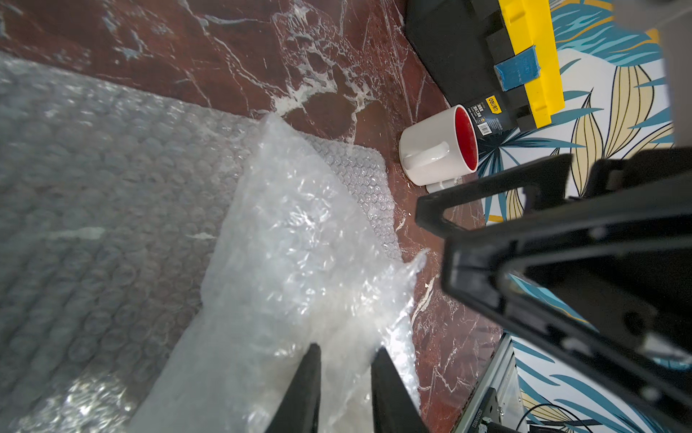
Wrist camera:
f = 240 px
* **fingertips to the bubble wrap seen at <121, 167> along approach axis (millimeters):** 64
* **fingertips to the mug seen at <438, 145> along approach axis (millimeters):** 228
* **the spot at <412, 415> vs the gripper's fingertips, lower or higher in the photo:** lower
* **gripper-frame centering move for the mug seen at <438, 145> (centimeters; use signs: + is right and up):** (11, 3)
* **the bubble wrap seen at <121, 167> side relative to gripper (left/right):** left
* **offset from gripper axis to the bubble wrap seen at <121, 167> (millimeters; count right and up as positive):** (-119, 51)
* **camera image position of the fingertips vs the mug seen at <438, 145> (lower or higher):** lower
